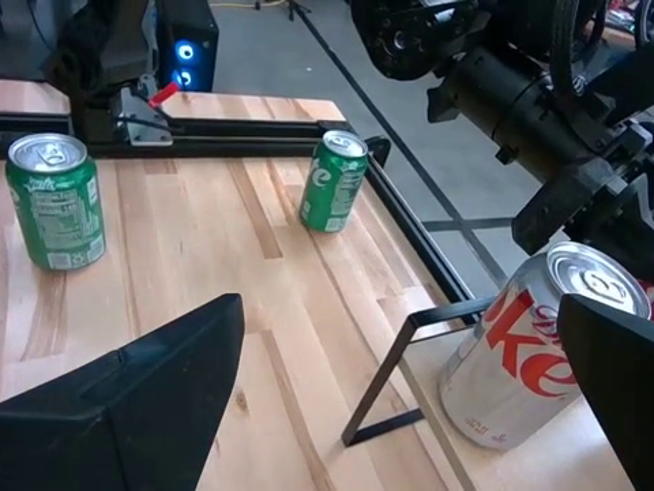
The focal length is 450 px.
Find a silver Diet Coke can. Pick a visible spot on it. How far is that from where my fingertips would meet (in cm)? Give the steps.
Where the fingertips would meet: pixel (414, 316), depth ≈ 10.9 cm
Silver Diet Coke can: pixel (507, 383), depth ≈ 22.5 cm
Ahead = object depth − fingertip depth = 22.5 − 10.9 = 11.6 cm
Right of the fingertips ≈ 5.9 cm
Down from the fingertips ≈ 5.4 cm
Total distance = √(ahead² + right² + down²) = √(11.6² + 5.9² + 5.4²) = 14.1 cm
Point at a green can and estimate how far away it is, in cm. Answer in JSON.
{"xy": [51, 171], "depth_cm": 35.3}
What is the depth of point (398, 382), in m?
0.45
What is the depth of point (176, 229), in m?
0.51
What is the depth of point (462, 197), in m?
2.34
